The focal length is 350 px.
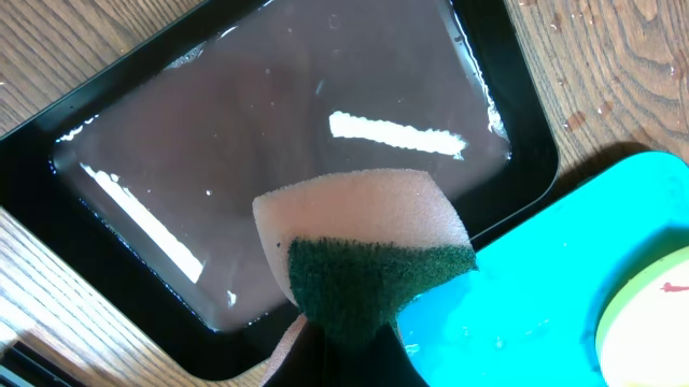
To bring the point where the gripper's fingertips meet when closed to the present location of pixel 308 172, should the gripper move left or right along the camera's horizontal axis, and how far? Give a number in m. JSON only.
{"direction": "left", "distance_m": 0.023}

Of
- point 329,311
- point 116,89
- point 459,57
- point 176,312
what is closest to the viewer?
point 329,311

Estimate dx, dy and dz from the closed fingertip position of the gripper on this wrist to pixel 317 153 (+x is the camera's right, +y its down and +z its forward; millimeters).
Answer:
(-18, -61, 132)

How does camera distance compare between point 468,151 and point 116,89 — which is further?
point 468,151

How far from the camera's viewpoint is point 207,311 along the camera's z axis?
0.254 metres

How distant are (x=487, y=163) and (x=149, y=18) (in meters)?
0.228

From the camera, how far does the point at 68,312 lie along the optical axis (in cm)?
24.3

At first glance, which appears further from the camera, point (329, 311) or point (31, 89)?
point (31, 89)

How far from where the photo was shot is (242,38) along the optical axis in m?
0.199

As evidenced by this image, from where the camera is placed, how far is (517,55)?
0.612 ft

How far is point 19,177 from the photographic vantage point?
187mm

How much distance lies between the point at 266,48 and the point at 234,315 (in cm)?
18.6

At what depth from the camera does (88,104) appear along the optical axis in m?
0.189

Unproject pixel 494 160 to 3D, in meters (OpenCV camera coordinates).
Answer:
(0.105, -0.024, 0.245)

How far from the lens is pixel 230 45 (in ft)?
0.653

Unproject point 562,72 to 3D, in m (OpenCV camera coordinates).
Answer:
(0.147, -0.083, 0.235)

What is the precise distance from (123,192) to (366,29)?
18.0cm

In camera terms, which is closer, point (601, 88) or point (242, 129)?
point (242, 129)

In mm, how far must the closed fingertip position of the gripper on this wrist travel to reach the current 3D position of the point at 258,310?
183

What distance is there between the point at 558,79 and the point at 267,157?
203 mm

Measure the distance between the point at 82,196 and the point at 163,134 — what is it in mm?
65

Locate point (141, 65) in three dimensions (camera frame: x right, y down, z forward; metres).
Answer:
(-0.107, -0.068, 0.181)

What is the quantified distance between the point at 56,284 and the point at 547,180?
32.9 centimetres

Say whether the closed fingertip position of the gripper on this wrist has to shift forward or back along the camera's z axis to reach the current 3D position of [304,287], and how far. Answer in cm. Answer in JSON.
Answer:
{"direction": "back", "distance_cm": 2.6}

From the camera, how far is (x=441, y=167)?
242 millimetres

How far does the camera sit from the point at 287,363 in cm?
6.1

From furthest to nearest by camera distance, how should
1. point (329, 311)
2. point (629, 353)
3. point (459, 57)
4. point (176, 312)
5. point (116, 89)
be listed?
point (629, 353)
point (176, 312)
point (459, 57)
point (116, 89)
point (329, 311)
